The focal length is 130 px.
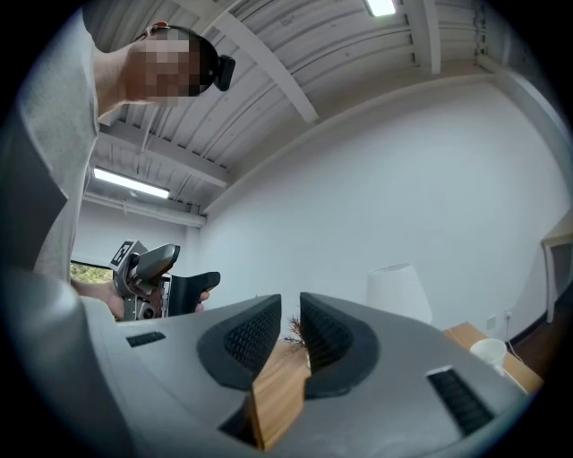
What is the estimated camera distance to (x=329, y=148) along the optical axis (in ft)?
4.266

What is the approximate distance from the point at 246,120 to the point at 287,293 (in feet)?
7.017

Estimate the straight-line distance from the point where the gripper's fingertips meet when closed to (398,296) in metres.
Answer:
0.367

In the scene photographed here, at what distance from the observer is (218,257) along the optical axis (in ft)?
7.424

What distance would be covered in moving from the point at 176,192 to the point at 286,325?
10.547 ft

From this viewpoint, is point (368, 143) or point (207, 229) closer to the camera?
point (368, 143)

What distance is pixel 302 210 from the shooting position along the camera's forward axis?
139.6cm

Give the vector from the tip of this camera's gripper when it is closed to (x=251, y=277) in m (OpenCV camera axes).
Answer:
(-0.480, 0.620, 1.591)

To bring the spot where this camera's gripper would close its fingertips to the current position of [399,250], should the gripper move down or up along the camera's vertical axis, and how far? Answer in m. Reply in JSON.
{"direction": "down", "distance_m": 0.122}

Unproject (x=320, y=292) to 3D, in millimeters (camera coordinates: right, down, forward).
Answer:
(295, 598, 1154)

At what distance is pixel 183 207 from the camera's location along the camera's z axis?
280.8 centimetres

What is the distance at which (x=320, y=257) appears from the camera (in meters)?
1.214

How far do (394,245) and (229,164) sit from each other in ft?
8.249

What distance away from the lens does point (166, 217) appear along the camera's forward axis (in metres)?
2.166

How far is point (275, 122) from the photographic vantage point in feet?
4.940

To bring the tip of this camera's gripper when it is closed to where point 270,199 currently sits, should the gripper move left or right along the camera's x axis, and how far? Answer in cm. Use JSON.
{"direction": "left", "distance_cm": 21.0}

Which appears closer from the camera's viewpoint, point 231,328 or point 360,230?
point 231,328

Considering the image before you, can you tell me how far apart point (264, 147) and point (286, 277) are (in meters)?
1.738

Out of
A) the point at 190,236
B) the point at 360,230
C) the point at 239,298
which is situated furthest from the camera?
the point at 190,236

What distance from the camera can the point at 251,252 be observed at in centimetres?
176.0

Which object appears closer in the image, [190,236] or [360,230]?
[360,230]

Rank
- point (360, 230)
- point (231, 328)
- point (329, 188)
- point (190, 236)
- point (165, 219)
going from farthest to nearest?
1. point (190, 236)
2. point (165, 219)
3. point (329, 188)
4. point (360, 230)
5. point (231, 328)

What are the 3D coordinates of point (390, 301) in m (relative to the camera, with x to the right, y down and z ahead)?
(0.276, 0.201, 0.283)

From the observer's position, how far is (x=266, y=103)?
1241 mm

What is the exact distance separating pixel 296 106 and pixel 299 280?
1.763 meters

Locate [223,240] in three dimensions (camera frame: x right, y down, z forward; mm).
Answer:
(-1135, 231, 2241)

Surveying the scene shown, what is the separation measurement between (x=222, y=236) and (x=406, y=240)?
251.3cm
